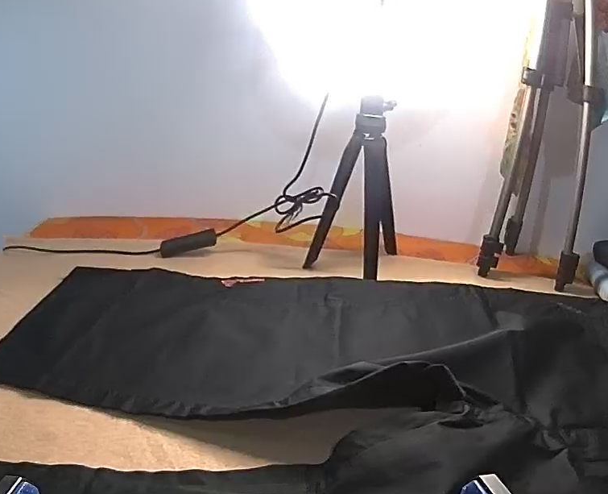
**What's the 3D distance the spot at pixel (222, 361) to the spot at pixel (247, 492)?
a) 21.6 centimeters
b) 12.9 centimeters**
b

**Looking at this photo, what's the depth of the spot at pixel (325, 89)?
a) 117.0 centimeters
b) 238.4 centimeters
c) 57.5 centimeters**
c

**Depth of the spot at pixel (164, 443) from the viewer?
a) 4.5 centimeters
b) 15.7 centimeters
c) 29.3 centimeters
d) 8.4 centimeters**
c

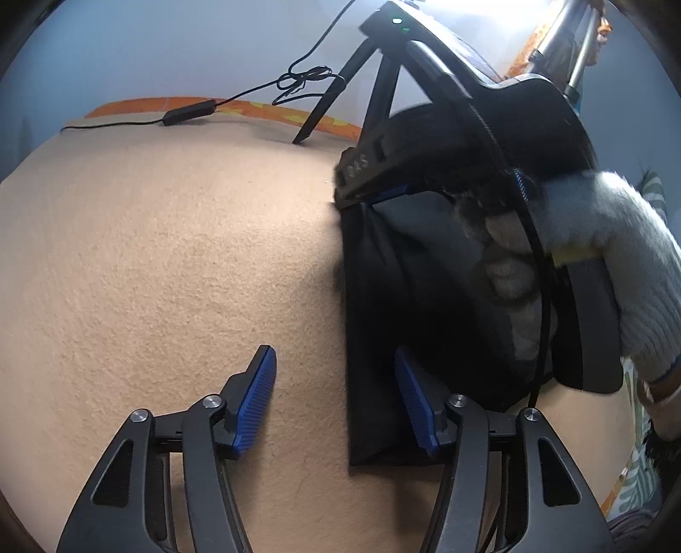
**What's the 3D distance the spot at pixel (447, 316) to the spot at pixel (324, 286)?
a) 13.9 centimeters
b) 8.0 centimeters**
b

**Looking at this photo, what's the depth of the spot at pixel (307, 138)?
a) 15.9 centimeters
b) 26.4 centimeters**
b

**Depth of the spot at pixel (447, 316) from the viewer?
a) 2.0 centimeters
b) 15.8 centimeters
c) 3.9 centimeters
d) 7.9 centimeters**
b

